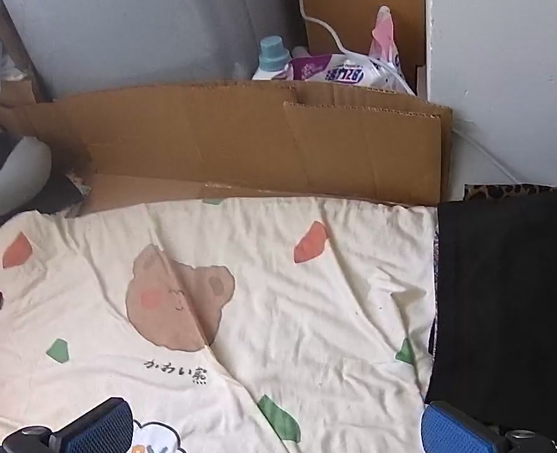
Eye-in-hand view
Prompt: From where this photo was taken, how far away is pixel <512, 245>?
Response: Its depth is about 559 mm.

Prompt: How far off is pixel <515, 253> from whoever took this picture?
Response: It's 551 mm away.

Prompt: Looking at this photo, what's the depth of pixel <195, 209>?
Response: 863 mm from the camera.

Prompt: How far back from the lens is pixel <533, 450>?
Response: Estimated at 71 mm.

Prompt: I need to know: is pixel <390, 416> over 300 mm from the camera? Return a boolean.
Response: true

